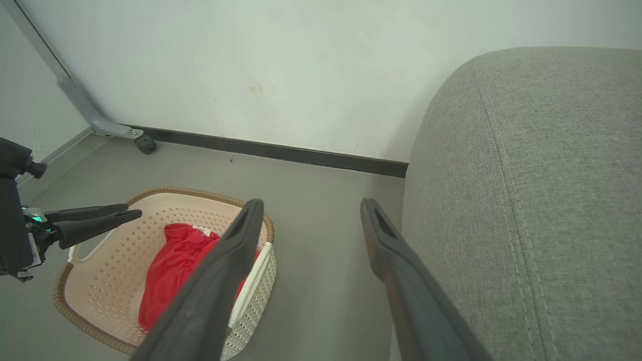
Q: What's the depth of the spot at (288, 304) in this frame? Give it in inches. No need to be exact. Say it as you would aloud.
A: seventeen inches
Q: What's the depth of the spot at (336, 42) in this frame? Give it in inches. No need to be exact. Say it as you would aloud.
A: seventeen inches
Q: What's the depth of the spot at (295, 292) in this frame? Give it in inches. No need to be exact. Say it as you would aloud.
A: eighteen inches
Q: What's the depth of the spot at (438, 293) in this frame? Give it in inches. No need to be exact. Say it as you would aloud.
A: three inches
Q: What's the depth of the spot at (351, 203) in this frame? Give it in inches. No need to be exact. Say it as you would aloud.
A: twenty-three inches
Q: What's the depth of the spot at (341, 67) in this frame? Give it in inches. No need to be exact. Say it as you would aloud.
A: eighteen inches
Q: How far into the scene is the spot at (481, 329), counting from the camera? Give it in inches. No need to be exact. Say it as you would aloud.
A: five inches
